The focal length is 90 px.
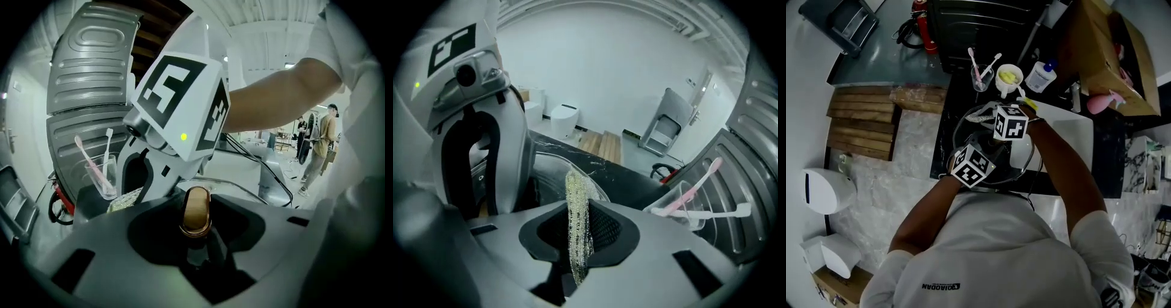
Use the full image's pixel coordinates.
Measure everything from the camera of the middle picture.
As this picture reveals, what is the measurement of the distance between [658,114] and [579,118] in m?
1.455

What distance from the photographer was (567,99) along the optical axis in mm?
1635

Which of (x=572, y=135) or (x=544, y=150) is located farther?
(x=572, y=135)

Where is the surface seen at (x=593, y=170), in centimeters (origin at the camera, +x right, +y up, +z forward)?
(2.2, -4.0, 20.7)

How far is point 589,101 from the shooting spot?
1567 mm

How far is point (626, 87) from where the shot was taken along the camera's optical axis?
1255 millimetres

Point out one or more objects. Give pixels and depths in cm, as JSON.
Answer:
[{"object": "scourer", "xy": [578, 204], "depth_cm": 8.2}]

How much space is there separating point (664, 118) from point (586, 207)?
5.834ft

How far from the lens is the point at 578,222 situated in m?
0.073

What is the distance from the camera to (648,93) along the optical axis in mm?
1185

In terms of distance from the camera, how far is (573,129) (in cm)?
187.4

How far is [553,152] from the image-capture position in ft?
0.700

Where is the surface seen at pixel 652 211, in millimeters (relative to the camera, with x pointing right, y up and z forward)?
(140, -119, 141)

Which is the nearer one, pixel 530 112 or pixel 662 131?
pixel 662 131

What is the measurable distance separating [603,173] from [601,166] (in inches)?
0.82

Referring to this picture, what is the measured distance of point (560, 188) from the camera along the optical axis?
15.5cm

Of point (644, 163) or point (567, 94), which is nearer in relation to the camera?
point (644, 163)

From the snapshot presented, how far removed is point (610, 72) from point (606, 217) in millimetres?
1849
